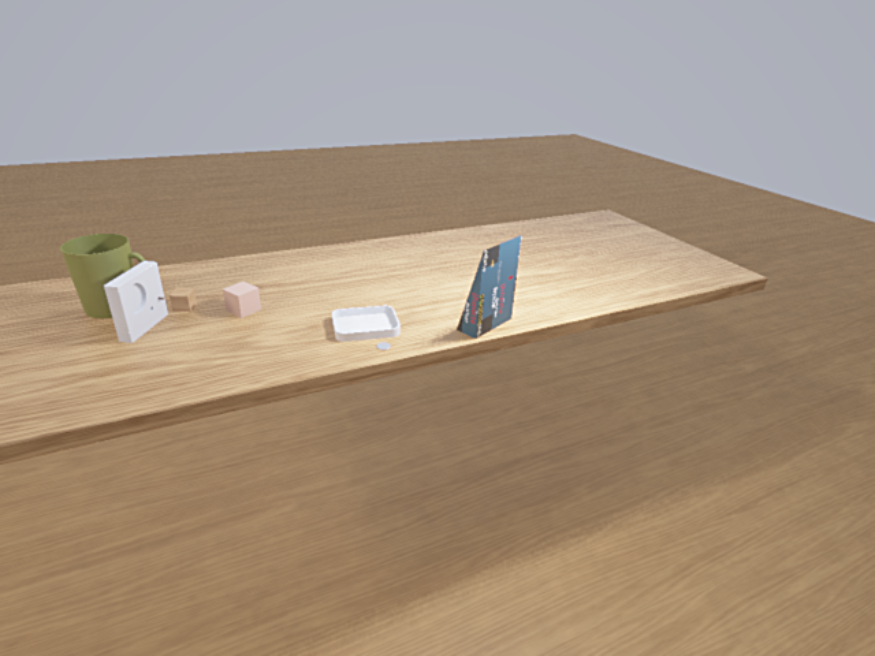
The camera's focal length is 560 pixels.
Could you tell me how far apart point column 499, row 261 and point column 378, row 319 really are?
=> approximately 23.9cm
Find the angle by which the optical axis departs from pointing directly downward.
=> approximately 61 degrees
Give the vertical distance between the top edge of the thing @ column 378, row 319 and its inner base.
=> approximately 1.5cm
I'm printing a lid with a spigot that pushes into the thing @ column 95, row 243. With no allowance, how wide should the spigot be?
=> approximately 9.8cm
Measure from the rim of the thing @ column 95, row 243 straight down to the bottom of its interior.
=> approximately 11.3cm
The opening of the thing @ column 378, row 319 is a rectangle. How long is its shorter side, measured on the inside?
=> approximately 8.4cm
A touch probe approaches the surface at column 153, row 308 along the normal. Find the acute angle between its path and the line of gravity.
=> approximately 90 degrees
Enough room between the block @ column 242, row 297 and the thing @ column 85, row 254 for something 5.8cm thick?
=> yep
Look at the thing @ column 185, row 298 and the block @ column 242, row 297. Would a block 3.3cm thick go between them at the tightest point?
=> yep
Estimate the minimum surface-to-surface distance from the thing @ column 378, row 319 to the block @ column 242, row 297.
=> approximately 13.8cm
